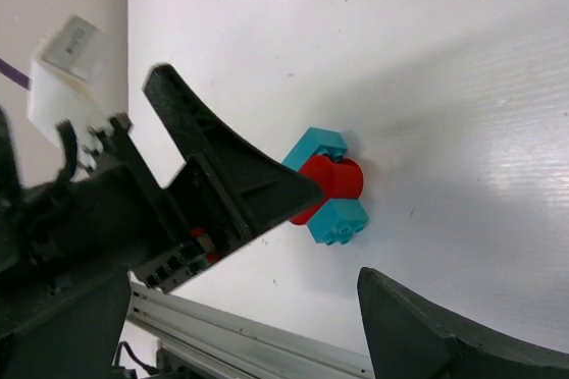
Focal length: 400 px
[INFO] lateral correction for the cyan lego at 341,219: right
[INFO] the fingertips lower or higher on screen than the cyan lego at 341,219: lower
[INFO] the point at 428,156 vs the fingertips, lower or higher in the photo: higher
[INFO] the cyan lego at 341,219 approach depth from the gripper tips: 10.6 cm
